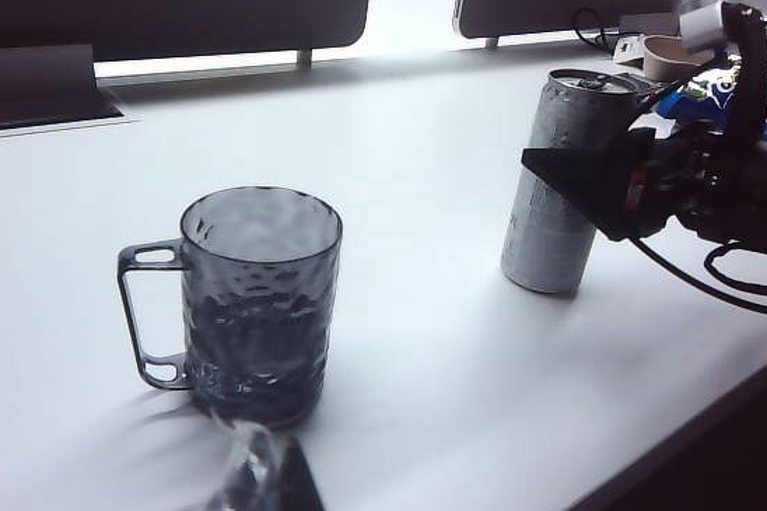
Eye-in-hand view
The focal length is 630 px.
Input: Project the fingertip-to-can at <585, 105> vector onto the approach axis: how long is it? A rough figure will do.
Output: 29 cm
Input: In order to align with the can at <585, 105>, should the arm translate left or right?
Output: right
